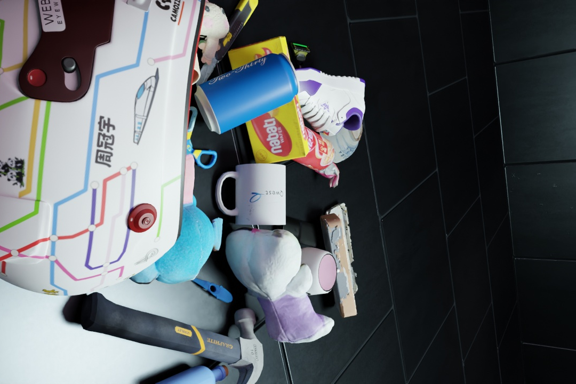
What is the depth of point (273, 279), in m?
0.744
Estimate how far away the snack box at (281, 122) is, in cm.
82.5
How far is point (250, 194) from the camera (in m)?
0.761
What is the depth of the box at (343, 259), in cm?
105.6
